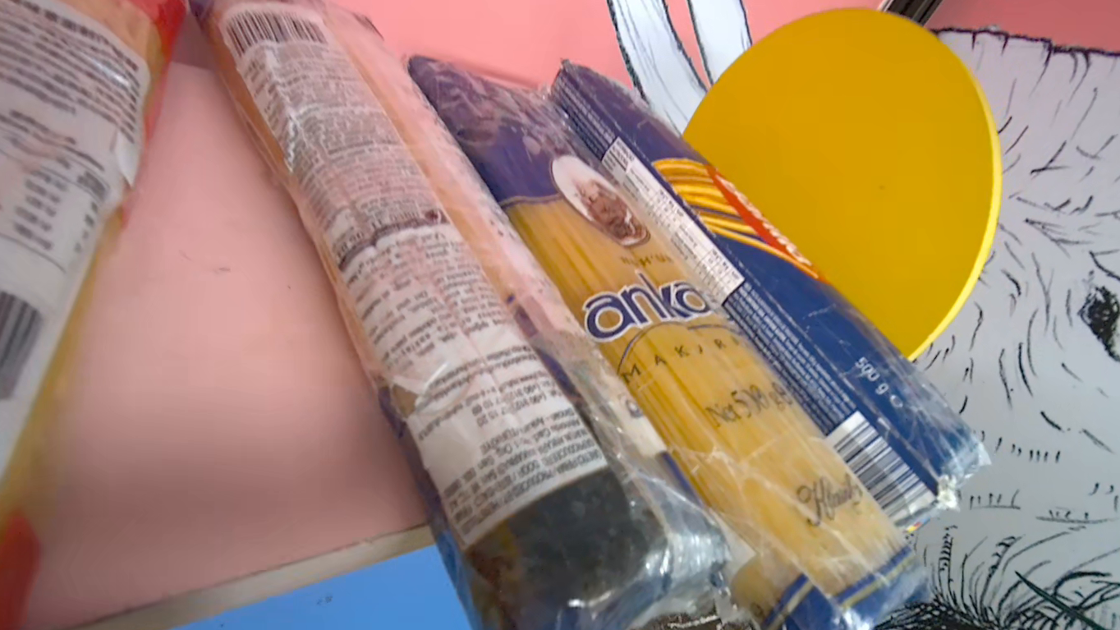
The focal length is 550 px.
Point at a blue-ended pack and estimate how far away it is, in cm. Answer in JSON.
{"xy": [901, 438], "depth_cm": 20.6}
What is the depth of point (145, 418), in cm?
12.0
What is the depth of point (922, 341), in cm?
27.3
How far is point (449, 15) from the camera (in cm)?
35.7
